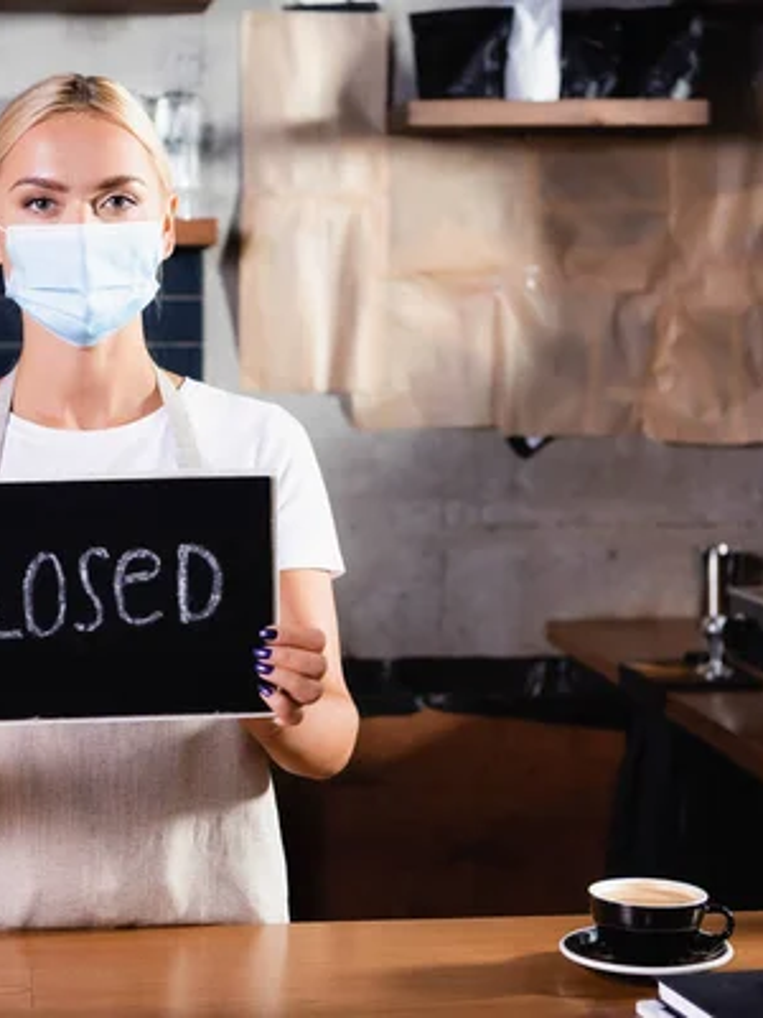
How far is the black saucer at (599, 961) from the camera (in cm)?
188.8
